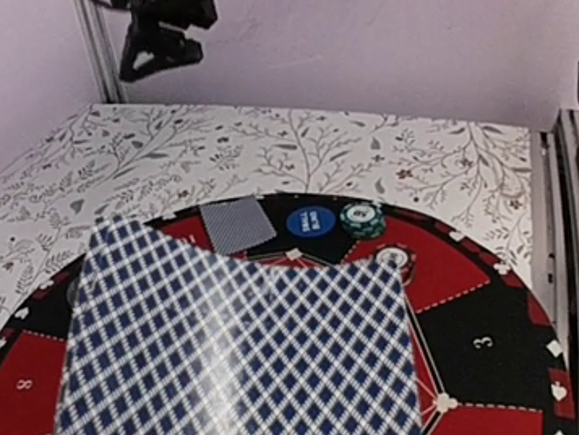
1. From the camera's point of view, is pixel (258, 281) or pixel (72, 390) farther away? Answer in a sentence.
Looking at pixel (72, 390) and pixel (258, 281), the one further back is pixel (258, 281).
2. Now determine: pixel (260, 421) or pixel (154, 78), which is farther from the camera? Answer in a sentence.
Comparing how far pixel (260, 421) and pixel (154, 78) are from the camera, the farther is pixel (154, 78).
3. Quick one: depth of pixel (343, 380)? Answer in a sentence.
From the viewpoint of this photo, pixel (343, 380) is 0.089 m away.
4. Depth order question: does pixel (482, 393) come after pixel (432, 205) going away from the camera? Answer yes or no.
no
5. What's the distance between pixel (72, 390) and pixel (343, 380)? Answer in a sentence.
Measured in 3D, the distance from pixel (72, 390) to pixel (343, 380) is 0.043 m.
